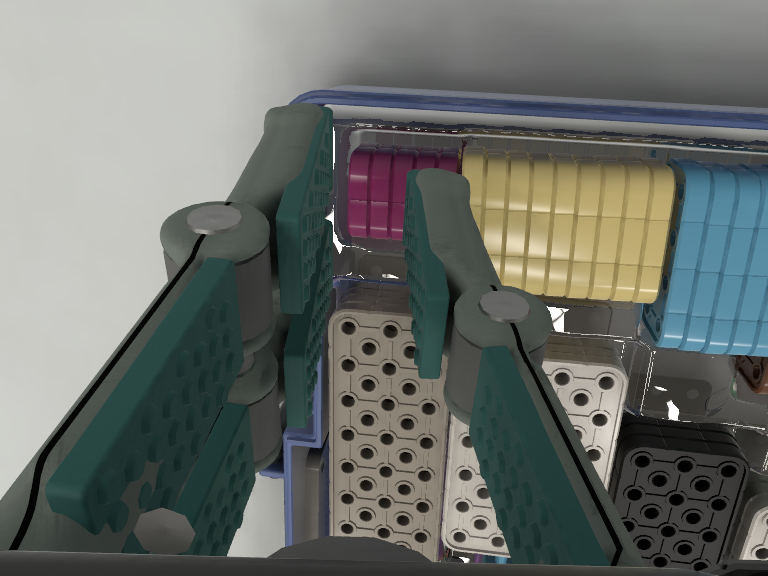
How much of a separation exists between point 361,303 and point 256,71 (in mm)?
89

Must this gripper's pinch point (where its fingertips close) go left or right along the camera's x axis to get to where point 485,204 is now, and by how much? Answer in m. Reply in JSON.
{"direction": "right", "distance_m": 0.030}

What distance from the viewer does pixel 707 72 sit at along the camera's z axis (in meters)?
0.203

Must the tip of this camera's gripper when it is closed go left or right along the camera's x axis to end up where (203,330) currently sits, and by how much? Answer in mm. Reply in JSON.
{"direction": "left", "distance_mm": 18}

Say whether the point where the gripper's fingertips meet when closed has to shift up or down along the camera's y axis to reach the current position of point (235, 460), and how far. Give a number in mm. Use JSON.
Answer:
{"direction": "down", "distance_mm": 34}

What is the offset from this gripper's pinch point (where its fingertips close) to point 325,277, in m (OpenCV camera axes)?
(-0.009, 0.007, 0.003)

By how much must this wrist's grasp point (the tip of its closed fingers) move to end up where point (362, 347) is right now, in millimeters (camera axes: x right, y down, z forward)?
(-3, 27, 66)

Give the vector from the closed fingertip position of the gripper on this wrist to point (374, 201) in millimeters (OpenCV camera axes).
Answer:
(1, -15, 49)

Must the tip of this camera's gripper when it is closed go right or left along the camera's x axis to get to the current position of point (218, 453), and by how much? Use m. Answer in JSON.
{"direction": "left", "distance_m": 0.020}

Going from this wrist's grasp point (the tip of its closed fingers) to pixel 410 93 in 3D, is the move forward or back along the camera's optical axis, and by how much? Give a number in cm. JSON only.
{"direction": "forward", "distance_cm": 4.6}

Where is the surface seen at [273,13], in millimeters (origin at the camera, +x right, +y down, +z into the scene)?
(-36, -89, 213)

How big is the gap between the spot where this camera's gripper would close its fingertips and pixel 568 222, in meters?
0.066

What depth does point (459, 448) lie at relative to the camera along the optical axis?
0.682 feet

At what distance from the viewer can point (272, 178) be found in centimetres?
10.3

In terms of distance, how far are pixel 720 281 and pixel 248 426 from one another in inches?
5.18

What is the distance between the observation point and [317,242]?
0.115 metres

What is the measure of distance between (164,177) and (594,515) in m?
0.208

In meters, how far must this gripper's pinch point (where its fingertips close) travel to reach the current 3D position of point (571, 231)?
0.067

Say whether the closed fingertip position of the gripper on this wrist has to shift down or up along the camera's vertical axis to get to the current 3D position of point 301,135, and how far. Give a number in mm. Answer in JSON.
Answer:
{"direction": "up", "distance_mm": 19}

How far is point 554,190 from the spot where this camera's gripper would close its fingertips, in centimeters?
6.3
